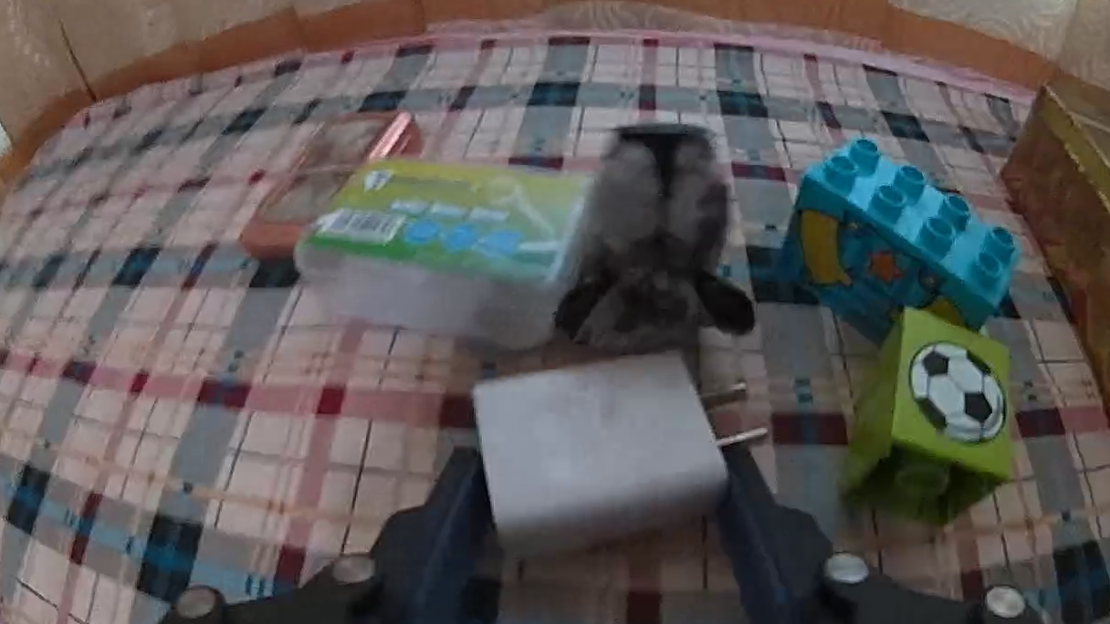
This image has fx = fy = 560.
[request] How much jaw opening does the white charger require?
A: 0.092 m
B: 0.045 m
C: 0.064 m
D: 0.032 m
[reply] B
